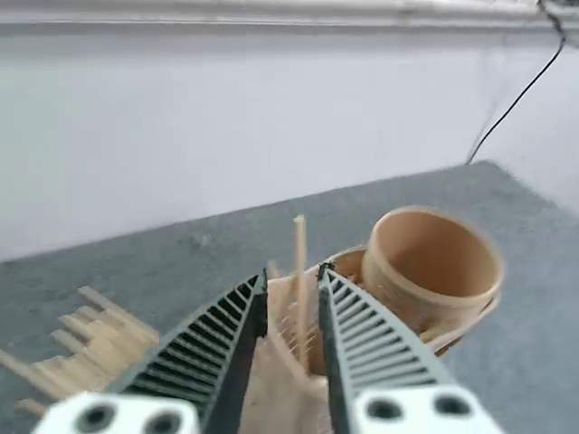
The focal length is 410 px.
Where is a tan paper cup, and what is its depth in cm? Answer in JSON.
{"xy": [432, 270], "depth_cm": 27.1}
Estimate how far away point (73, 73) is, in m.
0.362
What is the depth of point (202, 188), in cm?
50.0
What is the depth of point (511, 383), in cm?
38.0
